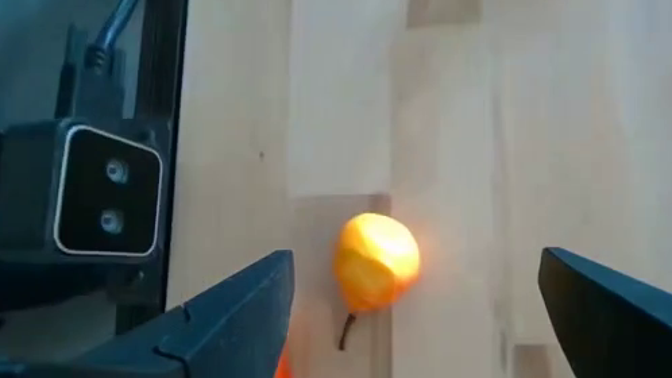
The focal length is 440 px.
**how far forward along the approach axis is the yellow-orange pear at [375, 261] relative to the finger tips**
2.9 cm

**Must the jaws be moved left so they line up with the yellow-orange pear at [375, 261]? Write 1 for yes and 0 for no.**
1

